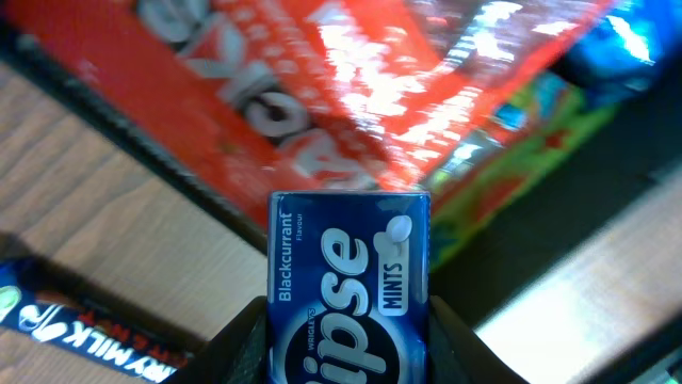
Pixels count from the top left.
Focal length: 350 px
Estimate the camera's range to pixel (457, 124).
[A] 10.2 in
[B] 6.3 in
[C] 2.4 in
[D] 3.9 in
D
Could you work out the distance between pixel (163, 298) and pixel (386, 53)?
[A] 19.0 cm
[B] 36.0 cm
A
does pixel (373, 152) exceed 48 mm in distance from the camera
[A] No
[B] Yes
B
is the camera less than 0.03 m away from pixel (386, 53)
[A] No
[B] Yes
A
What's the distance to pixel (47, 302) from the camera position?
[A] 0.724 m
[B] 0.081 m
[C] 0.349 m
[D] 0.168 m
D
